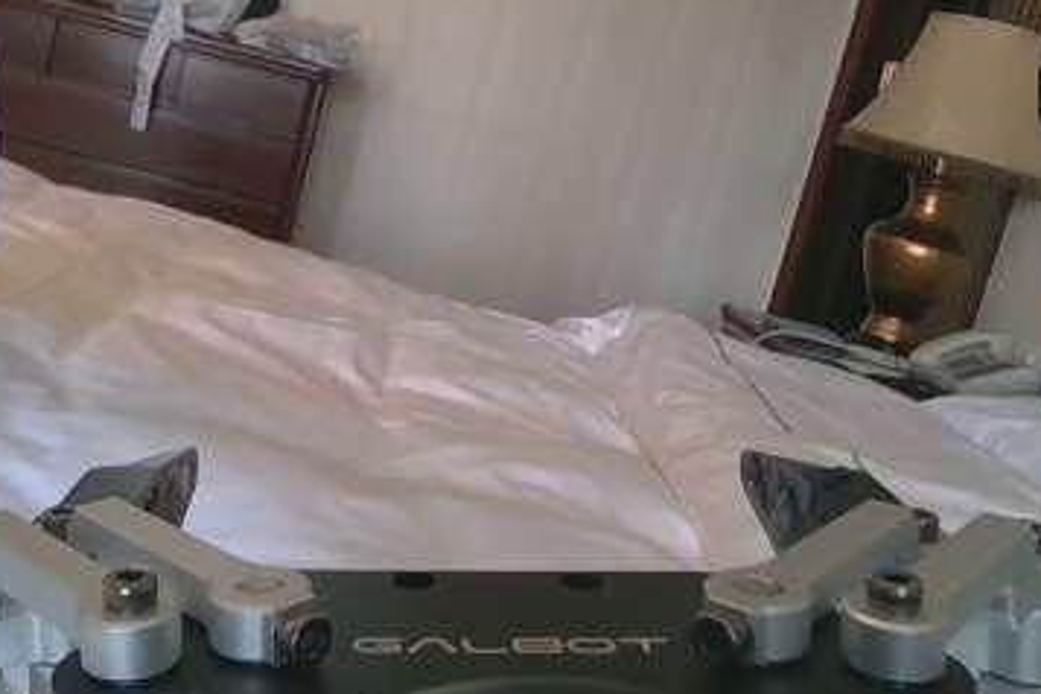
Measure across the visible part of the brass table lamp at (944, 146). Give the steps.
True size ≈ 60.5 cm
Edge pixels: (938, 13), (951, 295)
Size in the image = √((951 − 938)² + (295 − 13)²) = 282 px
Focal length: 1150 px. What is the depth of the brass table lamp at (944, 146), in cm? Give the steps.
Depth = focal length × true size / size in the image = 1150 × 60.5 / 282 = 246.7 cm
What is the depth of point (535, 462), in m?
0.960
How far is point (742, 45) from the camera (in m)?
3.738
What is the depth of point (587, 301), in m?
3.826
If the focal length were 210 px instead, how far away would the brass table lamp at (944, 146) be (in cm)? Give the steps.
Depth = focal length × true size / size in the image = 210 × 60.5 / 282 = 45.1 cm
